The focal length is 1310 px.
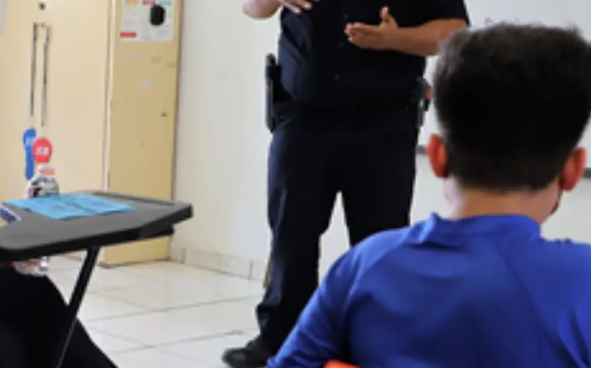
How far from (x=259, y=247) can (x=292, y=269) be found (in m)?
1.64

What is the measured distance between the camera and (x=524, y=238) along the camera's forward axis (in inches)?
55.7

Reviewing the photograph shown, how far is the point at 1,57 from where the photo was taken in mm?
6028

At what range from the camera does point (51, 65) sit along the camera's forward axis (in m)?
5.77

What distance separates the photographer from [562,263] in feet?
4.51

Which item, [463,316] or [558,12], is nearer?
[463,316]

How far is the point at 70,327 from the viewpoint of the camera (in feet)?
7.37

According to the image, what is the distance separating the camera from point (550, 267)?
1.38 metres

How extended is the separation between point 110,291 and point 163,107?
987 millimetres

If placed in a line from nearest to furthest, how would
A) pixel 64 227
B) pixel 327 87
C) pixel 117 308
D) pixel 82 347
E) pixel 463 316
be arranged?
pixel 463 316 < pixel 64 227 < pixel 82 347 < pixel 327 87 < pixel 117 308

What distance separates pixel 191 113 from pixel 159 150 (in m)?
0.21

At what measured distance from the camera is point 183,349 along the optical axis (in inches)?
168

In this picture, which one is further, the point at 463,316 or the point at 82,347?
the point at 82,347

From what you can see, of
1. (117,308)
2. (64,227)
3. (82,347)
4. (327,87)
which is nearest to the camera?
(64,227)

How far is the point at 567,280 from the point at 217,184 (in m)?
4.33

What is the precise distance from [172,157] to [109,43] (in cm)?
61

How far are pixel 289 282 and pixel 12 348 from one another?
5.45 feet

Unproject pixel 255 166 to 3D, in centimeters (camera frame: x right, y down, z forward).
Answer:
(-17, -7, 548)

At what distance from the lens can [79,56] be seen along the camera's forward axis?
5.63 metres

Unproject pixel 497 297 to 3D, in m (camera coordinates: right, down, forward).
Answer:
(0.21, 0.12, 1.38)

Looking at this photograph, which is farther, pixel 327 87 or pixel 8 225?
pixel 327 87

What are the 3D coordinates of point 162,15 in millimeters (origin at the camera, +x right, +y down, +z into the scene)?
(-571, -726, 5628)

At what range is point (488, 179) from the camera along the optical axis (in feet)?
4.84
